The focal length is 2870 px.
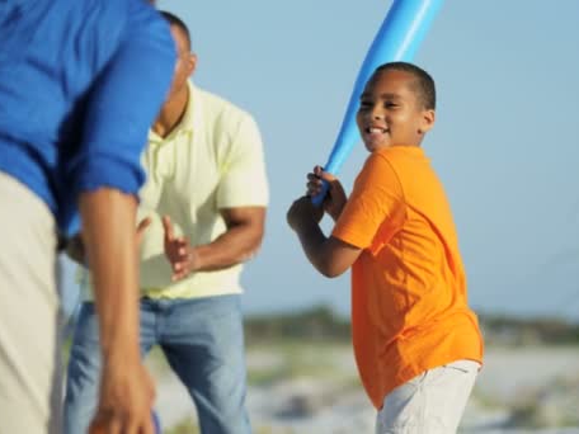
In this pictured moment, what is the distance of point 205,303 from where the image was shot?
28.8ft

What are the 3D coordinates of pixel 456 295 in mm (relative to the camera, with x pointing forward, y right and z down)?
(7269, 423, 198)

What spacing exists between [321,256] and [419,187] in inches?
12.3

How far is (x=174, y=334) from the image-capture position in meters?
8.70

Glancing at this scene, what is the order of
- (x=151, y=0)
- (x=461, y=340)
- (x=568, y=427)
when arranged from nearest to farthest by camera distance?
(x=151, y=0)
(x=461, y=340)
(x=568, y=427)

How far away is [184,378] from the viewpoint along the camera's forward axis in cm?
890

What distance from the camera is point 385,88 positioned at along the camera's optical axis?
7761 mm

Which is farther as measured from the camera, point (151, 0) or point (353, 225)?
point (353, 225)

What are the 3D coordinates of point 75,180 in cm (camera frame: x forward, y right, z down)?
(372, -28, -5)

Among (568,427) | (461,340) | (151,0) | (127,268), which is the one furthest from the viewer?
(568,427)

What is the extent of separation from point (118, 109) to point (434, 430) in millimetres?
3365

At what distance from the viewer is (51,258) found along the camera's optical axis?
12.4 ft

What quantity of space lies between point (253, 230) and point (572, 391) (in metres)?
8.99

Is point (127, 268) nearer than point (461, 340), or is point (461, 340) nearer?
point (127, 268)

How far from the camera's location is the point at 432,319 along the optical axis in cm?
717

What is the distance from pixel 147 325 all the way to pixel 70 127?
485cm

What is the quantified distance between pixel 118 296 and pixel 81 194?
0.47 feet

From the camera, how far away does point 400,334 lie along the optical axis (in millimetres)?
7168

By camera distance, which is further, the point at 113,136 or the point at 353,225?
the point at 353,225

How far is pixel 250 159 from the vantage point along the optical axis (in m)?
8.89

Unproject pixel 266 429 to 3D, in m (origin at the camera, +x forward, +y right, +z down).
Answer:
(16.42, -0.13, 1.22)

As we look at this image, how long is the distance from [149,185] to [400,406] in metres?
1.96

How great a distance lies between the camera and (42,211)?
3760 mm
